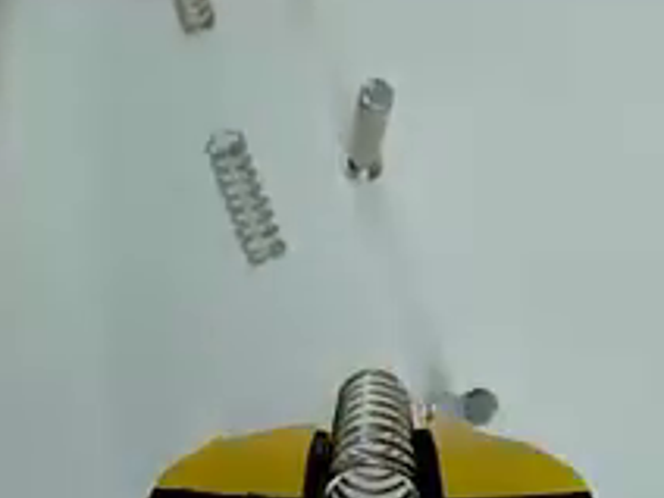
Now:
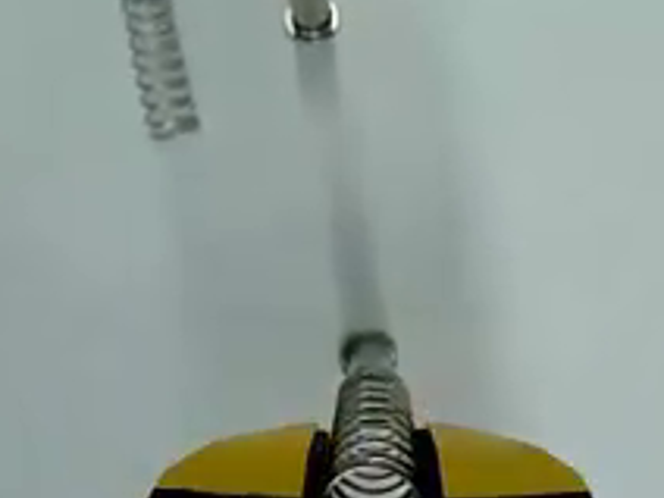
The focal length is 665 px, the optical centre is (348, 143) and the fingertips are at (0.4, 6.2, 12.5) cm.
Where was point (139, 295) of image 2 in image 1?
[248, 392]
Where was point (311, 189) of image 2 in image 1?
[382, 299]
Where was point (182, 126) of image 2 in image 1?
[273, 252]
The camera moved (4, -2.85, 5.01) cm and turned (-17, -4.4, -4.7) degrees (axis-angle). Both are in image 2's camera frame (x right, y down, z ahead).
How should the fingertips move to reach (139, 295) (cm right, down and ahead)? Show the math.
In image 1: (248, 392)
Lens distortion: large, but it has little effect on this depth
Without the rotation = (248, 392) rotated by (17, 4.4, 4.7) degrees = (294, 177)
Disparity in x = 294 - 139 = 155 px
Pixels from centre = 294 - 348 = -54 px
Depth = (focal length × move right - pixels from centre × move ahead) / disparity = (665 × 4 - (-54) × 5.01) / 155 = (2660 - (-270.54)) / 155 = 2930.54 / 155 = 18.9 cm
Right of the camera ≈ -6.3 cm
Down from the camera ≈ 4.6 cm
Offset = (right, down, depth) - fingertips = (-6.3, 4.6, 18.9) - (0.4, 6.2, 12.5) = (-6.7, -1.6, 6.4) cm
Between the fingers? no
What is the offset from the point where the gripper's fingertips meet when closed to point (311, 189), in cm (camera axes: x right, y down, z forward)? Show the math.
In image 1: (382, 299)
Lens distortion: small
Without the rotation = (382, 299) rotated by (17, 4.4, 4.7) degrees = (428, 104)
Disparity in x = 428 - 311 = 117 px
Pixels from centre = 428 - 348 = 80 px
Depth = (focal length × move right - pixels from centre × move ahead) / disparity = (665 × 4 - 80 × 5.01) / 117 = (2660 - 400.8) / 117 = 2259.2 / 117 = 19.3 cm
Right of the camera = (x - centre x) × depth / focal length = (311 - 348) × 19.3 / 665 = -1.1 cm
Down from the camera = (y - centre y) × depth / focal length = (189 - 143) × 19.3 / 665 = 1.3 cm
Offset = (right, down, depth) - fingertips = (-1.1, 1.3, 19.3) - (0.4, 6.2, 12.5) = (-1.5, -4.9, 6.8) cm
Between the fingers? no
